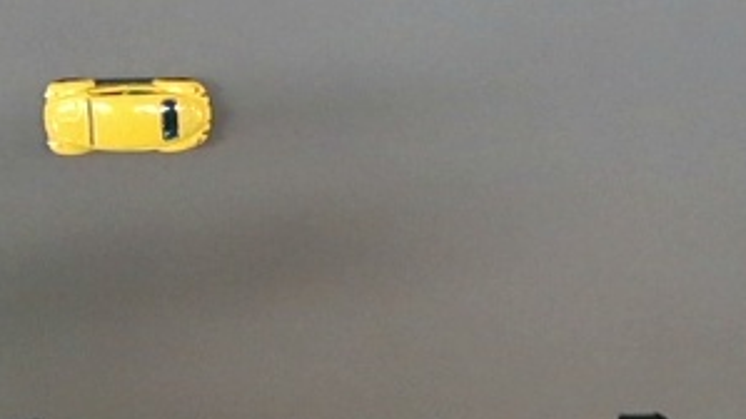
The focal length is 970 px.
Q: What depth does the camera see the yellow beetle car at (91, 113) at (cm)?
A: ~59.8 centimetres.
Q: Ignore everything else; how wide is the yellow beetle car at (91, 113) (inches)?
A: ~1.8 inches.
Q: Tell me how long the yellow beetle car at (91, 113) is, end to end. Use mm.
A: ~101 millimetres.
